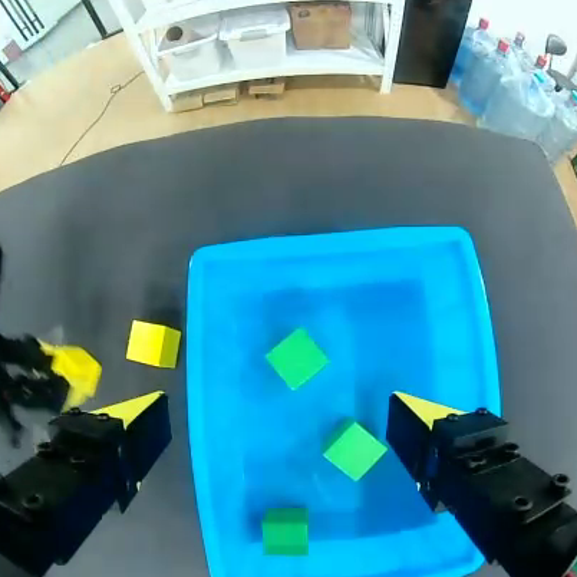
**Question:** Can the hand, opened 0.018 metres, get around the green cube seen at column 297, row 358? Reply YES or NO.
**Answer:** NO

**Question:** Tell me the distance between the yellow cube seen at column 154, row 343 and the green cube seen at column 297, row 358. Answer in a sentence.
**Answer:** The actual distance between the yellow cube seen at column 154, row 343 and the green cube seen at column 297, row 358 is close to 0.104 metres.

**Question:** Let me know the depth of the yellow cube seen at column 154, row 343. Answer in a sentence.
**Answer:** The camera sees the yellow cube seen at column 154, row 343 at a depth of 0.201 metres.

